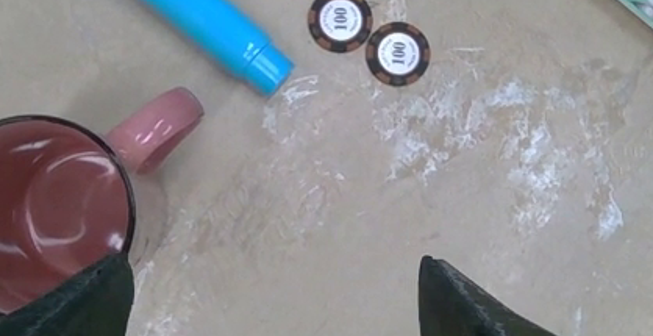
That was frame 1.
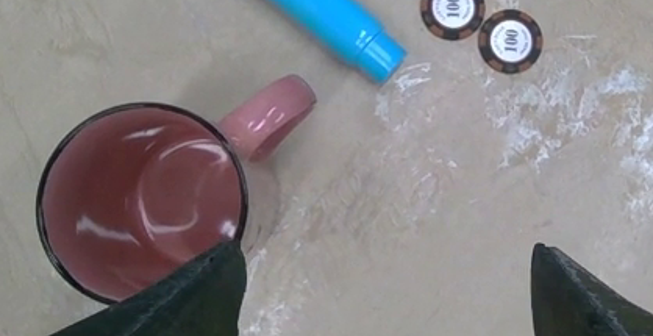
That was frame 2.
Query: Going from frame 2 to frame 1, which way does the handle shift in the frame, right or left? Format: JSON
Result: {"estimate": "left"}
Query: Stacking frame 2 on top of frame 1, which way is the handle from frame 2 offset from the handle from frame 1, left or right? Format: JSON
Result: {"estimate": "right"}
